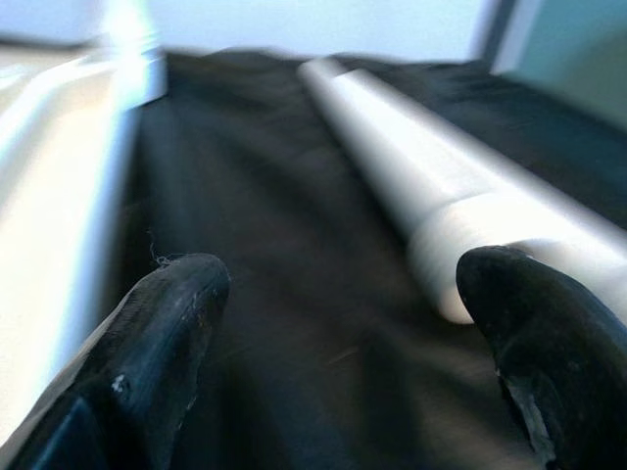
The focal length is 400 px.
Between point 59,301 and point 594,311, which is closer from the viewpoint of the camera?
point 594,311

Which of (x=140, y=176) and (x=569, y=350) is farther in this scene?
(x=140, y=176)

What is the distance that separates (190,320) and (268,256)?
123 mm

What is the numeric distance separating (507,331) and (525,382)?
10mm

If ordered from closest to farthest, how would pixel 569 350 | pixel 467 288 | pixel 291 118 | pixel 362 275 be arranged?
pixel 569 350 < pixel 467 288 < pixel 362 275 < pixel 291 118

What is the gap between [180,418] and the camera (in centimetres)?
7.0

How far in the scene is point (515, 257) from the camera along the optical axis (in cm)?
8.4

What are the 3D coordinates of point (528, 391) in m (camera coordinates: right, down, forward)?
(0.038, 0.029, 0.070)

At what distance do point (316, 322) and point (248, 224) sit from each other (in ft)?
0.262

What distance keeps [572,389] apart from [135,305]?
7.2 centimetres

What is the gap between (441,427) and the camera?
4.85 inches

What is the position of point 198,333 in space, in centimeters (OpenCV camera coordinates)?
(-2.2, 1.9, 7.5)

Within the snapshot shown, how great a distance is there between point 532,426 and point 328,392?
0.238 ft

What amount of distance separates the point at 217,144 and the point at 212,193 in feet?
0.270

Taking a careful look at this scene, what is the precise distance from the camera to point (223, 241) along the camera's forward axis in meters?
0.199

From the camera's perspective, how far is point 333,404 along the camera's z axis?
0.127 metres

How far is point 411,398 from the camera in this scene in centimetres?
13.1

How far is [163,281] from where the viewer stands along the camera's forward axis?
0.075 metres

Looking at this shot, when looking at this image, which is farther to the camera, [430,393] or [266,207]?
[266,207]

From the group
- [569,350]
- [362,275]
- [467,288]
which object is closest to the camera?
[569,350]

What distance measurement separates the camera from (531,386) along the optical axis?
0.228 ft

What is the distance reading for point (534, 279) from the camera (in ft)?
0.247

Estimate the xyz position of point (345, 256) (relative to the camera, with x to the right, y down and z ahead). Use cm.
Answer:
(1.6, 1.3, 20.3)
